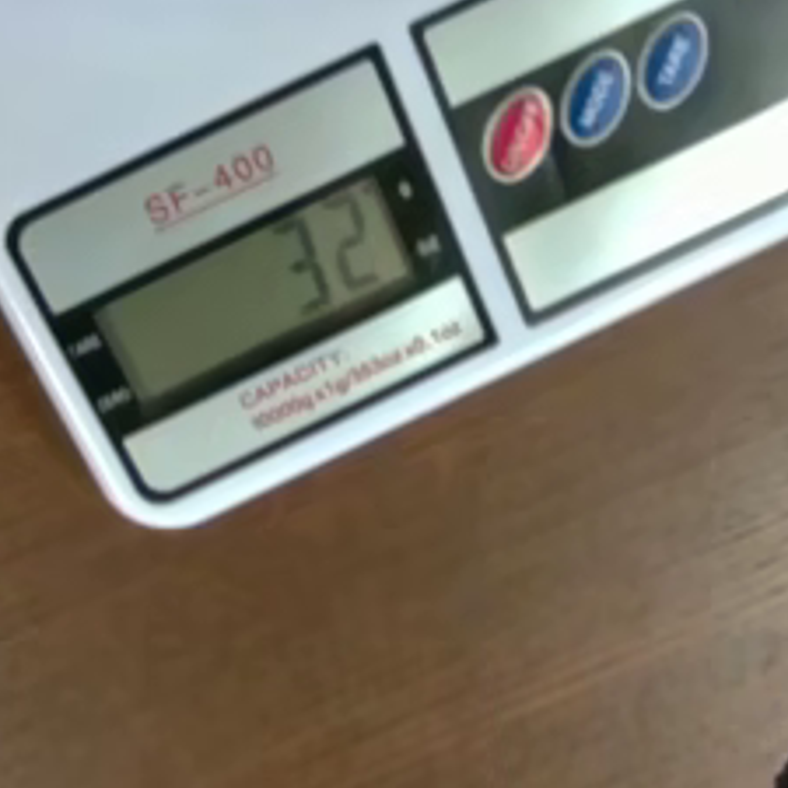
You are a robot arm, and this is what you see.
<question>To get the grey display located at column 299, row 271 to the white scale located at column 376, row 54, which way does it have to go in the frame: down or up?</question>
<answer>up</answer>
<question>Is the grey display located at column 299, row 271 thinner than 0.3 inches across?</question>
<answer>No</answer>
